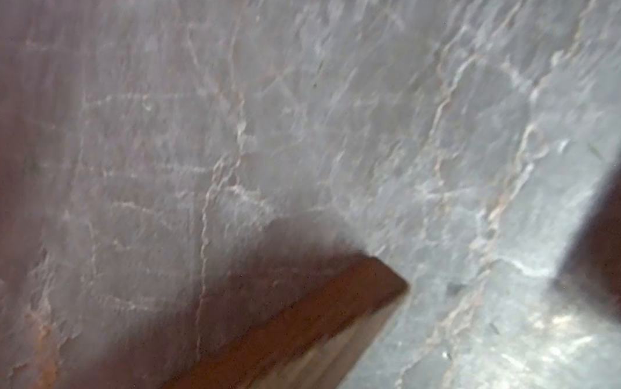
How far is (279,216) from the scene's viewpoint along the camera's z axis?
0.316 ft

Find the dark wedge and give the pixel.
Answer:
[268, 387]

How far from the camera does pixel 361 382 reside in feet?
0.322

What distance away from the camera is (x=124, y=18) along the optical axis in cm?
9.3

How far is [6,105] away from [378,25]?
93 millimetres

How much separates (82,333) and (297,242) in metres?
0.063

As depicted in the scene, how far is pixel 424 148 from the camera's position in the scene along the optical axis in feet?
0.322

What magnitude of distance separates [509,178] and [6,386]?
0.461ft

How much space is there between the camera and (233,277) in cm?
9.6

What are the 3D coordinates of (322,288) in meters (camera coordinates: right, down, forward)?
(0.002, 0.022, 0.096)

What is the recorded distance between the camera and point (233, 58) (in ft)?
0.312

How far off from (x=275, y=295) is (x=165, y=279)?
2.9 cm

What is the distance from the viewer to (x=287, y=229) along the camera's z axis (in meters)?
0.096

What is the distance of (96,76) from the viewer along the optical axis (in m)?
0.093

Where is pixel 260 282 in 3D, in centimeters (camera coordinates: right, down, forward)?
(-1.3, 2.1, 9.6)
